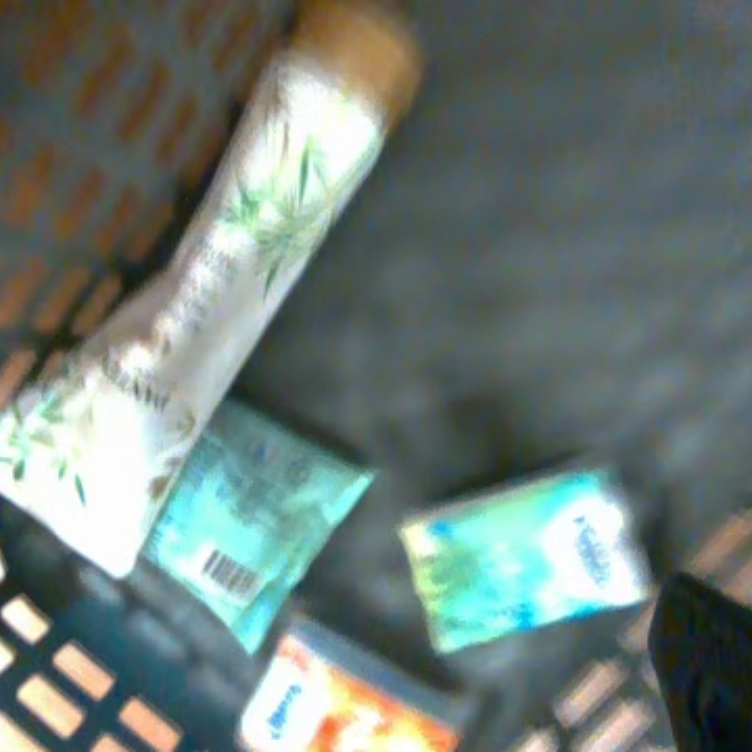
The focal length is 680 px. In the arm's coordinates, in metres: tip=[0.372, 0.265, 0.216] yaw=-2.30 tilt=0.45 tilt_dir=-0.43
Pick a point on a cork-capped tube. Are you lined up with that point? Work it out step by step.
Cork-capped tube: at (356, 38)
Spot straight below the gripper: (386, 449)
Gap right in the picture ≈ -0.010 m
Gap up in the picture ≈ 0.154 m
Picture right, in the arm's axes = (cos(yaw), sin(yaw)) = (cos(-2.30), sin(-2.30)) = (-0.666, -0.746)
Picture up, in the arm's axes = (-sin(yaw), cos(yaw)) = (0.746, -0.666)
Move = gap right × picture right + gap up × picture up = -0.010 × (-0.666, -0.746) + 0.154 × (0.746, -0.666) = (0.122, -0.095) m
Target = tip + move = (0.372, 0.265) + (0.122, -0.095) = (0.494, 0.170) m
Distance to move = √(0.122² + (-0.095)²) = 0.155 m
Lined up (within 0.02 m)? 0.155 ≥ 0.02, so no
